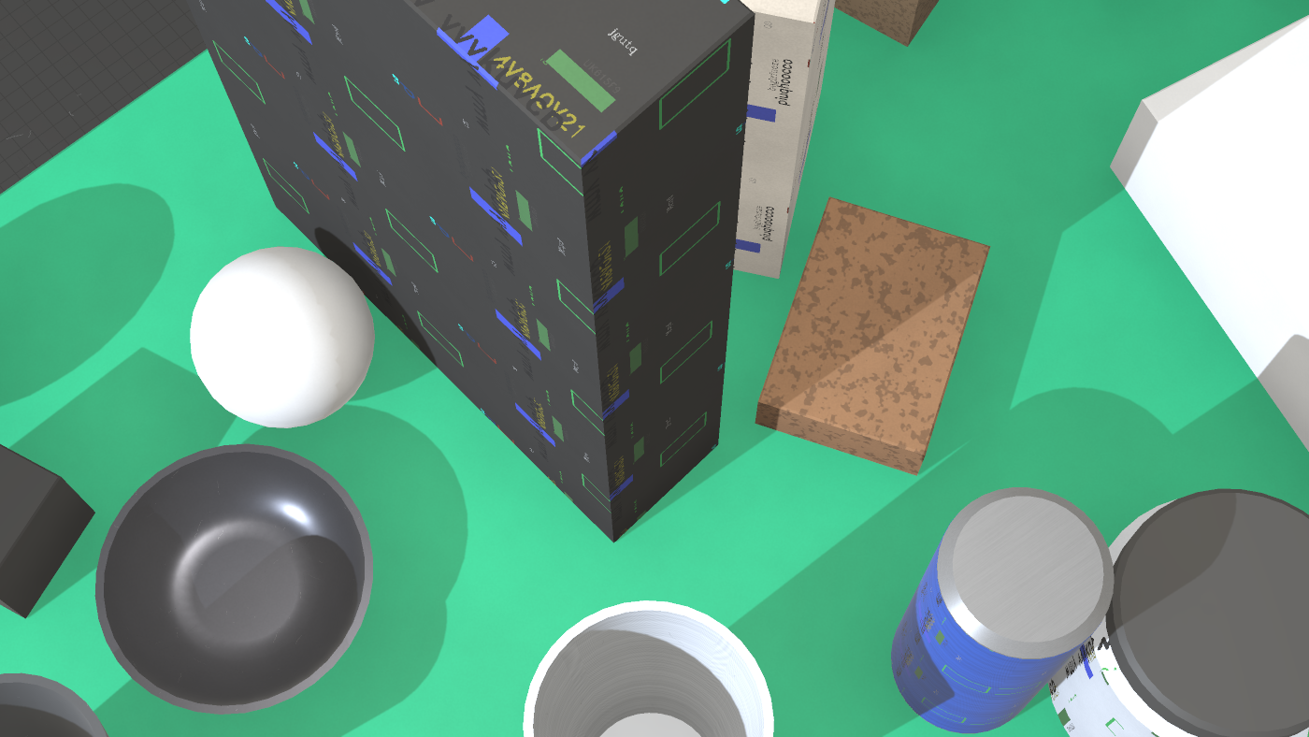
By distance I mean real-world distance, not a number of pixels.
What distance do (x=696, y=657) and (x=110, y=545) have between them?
222 mm

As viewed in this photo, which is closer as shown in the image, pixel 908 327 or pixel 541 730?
pixel 541 730

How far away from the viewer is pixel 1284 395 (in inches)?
28.66

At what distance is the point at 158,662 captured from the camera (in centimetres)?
69.2

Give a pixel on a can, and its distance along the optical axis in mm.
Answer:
(1000, 608), 575 mm

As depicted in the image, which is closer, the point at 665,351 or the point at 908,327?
the point at 665,351

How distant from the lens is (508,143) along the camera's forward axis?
459mm

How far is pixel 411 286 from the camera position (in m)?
0.671

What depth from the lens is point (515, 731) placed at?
0.696 meters

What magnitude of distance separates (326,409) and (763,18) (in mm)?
229

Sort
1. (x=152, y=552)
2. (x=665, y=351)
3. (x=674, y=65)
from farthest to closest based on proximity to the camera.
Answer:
(x=152, y=552), (x=665, y=351), (x=674, y=65)

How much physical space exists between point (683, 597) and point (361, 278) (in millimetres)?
171

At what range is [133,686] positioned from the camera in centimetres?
70.2

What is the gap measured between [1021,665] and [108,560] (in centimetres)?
32.6

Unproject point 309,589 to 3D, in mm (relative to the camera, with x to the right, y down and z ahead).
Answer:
(-127, 81, 711)

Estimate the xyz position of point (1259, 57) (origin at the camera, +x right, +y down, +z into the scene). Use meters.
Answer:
(0.227, -0.116, 0.727)

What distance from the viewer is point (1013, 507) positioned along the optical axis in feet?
1.921

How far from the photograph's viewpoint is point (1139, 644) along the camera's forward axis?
0.604 m
